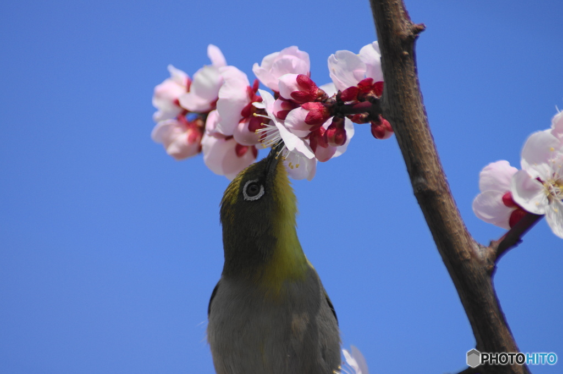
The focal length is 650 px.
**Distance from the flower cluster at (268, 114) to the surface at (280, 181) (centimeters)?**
Looks like 7.3 cm.

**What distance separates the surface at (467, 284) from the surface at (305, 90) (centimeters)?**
Just about 6.8 cm.

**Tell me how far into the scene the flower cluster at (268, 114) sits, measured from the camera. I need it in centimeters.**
About 19.0 cm from the camera.

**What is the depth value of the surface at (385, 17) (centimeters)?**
Roughly 15.9 cm.

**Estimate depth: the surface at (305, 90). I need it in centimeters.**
The surface at (305, 90) sits about 18.1 cm away.

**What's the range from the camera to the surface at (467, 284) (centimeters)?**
I'd say 15.4 cm.

